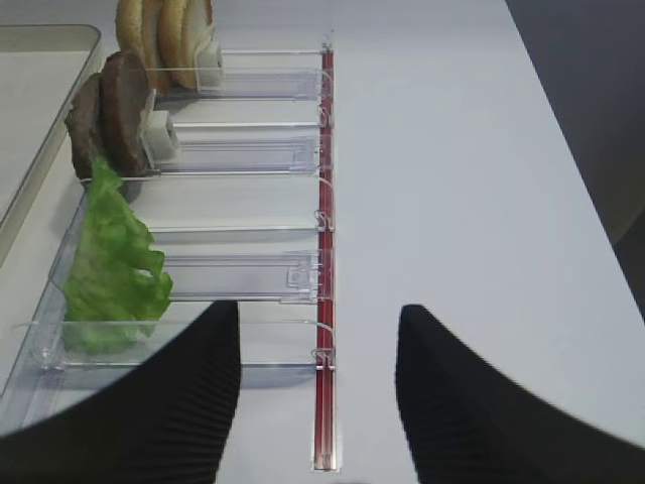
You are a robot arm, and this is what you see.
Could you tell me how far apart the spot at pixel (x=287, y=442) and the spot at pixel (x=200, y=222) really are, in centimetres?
Close to 17.2 cm.

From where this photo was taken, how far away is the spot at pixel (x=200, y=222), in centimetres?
Estimated at 37.1 cm.

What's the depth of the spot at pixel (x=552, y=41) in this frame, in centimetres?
I'd say 61.8 cm.

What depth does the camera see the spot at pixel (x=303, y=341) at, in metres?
The depth is 0.311 m.

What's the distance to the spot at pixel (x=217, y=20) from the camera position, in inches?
Maybe 21.4 in.

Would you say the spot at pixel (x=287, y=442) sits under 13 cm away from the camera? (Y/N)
N

